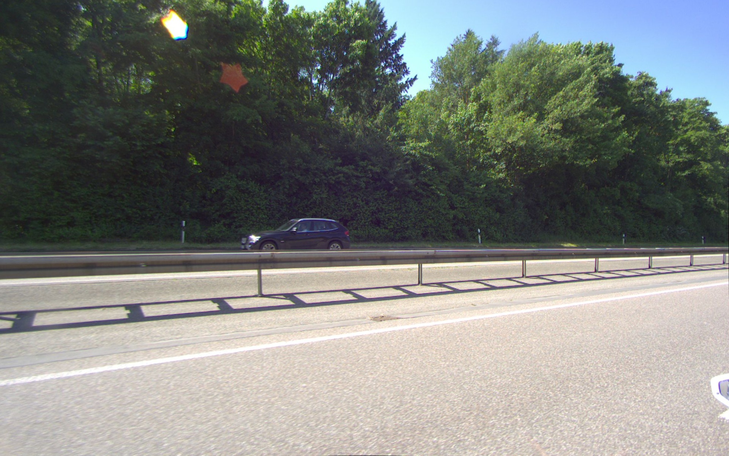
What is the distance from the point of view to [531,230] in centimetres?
3468

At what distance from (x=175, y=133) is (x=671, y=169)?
66.1 meters

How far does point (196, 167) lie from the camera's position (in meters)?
22.1

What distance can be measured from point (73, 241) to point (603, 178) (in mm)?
59691

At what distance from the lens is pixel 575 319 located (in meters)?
6.42

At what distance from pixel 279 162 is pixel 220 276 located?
15.9m

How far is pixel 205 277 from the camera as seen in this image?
8109 millimetres

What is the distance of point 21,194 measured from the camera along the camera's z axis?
1691 centimetres

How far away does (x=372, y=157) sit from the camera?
26.0 metres

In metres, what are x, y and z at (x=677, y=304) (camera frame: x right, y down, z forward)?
(6.54, 1.49, 7.88)

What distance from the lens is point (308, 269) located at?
32.3ft

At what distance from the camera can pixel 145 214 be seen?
19991mm

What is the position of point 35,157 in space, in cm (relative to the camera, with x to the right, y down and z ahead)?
(-1537, -326, 1729)

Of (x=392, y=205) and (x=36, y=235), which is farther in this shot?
(x=392, y=205)

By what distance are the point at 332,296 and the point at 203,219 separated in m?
17.4

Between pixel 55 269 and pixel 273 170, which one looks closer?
pixel 55 269

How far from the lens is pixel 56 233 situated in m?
17.4

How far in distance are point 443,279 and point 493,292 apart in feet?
4.50

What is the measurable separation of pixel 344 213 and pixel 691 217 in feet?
185

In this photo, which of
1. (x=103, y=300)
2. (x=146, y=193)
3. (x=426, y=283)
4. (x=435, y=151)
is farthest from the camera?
(x=435, y=151)

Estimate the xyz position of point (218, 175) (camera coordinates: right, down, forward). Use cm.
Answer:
(-894, -320, 2246)

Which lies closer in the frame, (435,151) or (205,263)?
(205,263)

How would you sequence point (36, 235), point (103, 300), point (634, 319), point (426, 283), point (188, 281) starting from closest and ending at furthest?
point (103, 300) < point (634, 319) < point (188, 281) < point (426, 283) < point (36, 235)
